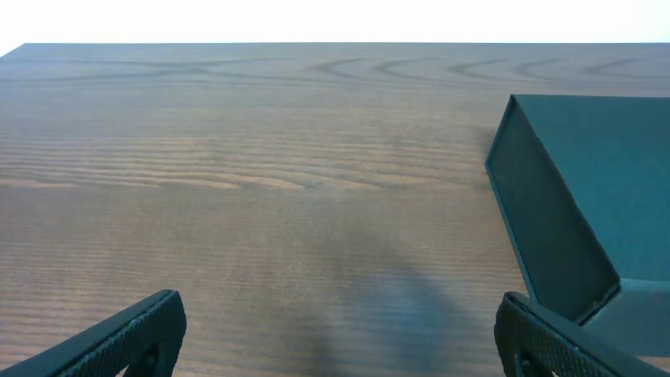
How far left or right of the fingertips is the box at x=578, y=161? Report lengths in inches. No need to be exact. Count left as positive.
-6
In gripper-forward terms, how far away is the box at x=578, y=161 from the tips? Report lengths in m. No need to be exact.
0.14
